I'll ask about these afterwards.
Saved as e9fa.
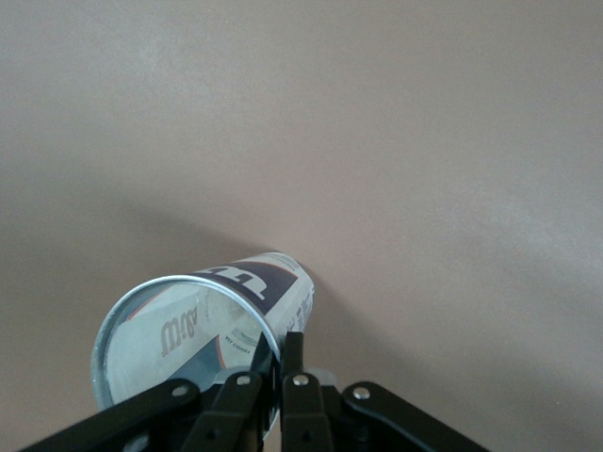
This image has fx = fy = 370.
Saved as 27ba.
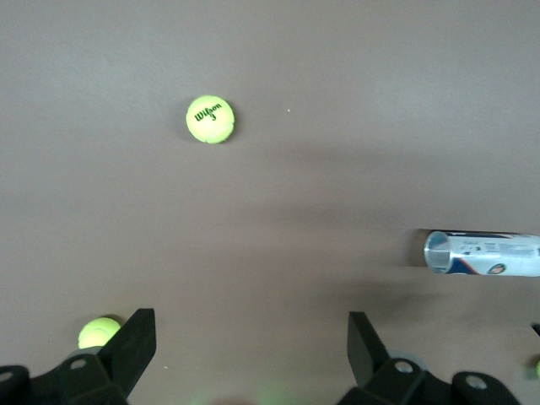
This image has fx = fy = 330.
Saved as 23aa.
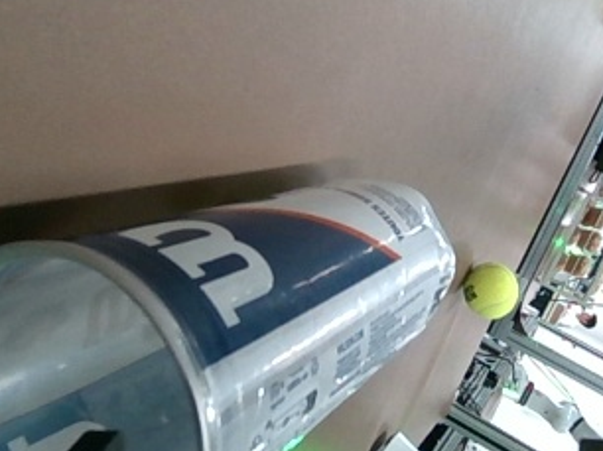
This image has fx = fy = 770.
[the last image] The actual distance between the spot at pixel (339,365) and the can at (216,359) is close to 6.4cm.
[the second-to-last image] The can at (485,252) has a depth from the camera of 53.5cm.
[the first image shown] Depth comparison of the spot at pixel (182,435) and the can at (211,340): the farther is the can at (211,340).
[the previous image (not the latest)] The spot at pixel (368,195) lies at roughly 57.0cm from the camera.
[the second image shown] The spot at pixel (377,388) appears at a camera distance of 10.0cm.
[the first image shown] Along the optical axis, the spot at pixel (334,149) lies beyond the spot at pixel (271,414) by 19.4cm.
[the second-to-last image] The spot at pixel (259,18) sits 48.1cm from the camera.
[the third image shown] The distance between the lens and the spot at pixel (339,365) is 22.9cm.
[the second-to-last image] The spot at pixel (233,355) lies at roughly 63.1cm from the camera.
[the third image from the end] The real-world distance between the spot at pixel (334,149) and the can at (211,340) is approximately 19.7cm.
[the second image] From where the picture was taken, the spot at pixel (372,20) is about 49.7cm away.
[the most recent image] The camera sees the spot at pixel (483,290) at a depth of 89.7cm.
